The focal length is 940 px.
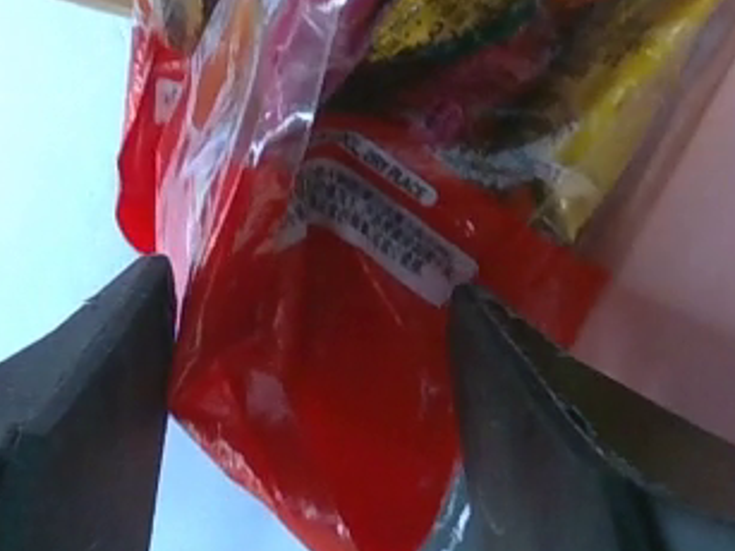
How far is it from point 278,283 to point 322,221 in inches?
0.54

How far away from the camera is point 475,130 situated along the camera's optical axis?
0.503ft

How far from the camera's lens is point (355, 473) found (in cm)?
14.4

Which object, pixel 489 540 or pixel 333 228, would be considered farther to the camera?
pixel 333 228

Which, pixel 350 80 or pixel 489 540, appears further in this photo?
pixel 350 80

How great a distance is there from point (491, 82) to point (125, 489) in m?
0.083

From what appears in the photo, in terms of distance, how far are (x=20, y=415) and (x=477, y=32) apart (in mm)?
90

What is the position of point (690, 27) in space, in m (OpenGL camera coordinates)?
(0.049, 0.038, -0.142)

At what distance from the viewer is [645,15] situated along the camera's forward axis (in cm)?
14.4

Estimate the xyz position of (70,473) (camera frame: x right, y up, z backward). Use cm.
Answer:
(-2.9, -1.9, -9.1)

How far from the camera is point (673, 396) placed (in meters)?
0.140

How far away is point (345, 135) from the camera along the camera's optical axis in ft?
0.488

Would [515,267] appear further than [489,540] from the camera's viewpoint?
Yes

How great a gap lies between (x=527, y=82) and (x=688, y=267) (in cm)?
3.8

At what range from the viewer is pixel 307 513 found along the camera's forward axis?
14.2 centimetres

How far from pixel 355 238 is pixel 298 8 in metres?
0.037

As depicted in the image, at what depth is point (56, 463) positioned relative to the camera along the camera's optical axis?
0.281 feet

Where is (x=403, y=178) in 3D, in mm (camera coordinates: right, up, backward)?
(6, 16, -148)

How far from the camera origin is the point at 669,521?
0.201ft

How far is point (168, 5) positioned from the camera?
0.872ft
